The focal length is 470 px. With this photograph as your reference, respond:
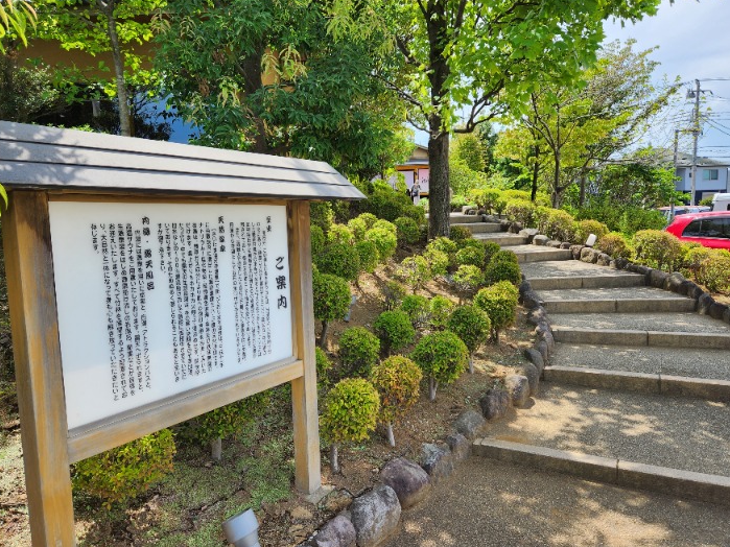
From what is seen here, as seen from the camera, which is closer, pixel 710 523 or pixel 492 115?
pixel 710 523

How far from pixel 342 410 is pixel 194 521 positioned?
138cm

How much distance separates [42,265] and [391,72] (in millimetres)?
7350

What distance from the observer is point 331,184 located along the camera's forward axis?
359 centimetres

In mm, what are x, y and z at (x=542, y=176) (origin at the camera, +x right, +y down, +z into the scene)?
(8456, -4598, 22179)

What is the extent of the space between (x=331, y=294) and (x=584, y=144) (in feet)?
47.2

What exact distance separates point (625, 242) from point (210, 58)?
9.78 metres

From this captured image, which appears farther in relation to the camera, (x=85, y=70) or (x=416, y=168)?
(x=416, y=168)

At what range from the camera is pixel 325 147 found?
576cm

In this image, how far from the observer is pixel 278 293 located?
3640 mm

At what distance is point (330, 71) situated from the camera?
18.4ft

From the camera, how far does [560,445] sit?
4.84m

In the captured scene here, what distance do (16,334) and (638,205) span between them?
78.8 ft

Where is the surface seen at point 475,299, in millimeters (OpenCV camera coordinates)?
(1633, 377, 6894)

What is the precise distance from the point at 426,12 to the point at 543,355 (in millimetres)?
6980

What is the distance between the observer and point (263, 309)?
3509mm

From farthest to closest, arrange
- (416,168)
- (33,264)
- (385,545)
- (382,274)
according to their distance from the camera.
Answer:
(416,168) → (382,274) → (385,545) → (33,264)

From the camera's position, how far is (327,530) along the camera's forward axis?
3.39 m

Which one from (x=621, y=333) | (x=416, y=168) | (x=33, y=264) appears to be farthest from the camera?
(x=416, y=168)

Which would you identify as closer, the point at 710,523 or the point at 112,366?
the point at 112,366

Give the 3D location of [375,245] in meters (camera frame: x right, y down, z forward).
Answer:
(0.17, -0.45, 7.67)

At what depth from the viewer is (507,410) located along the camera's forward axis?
218 inches

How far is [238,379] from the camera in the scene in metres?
3.27
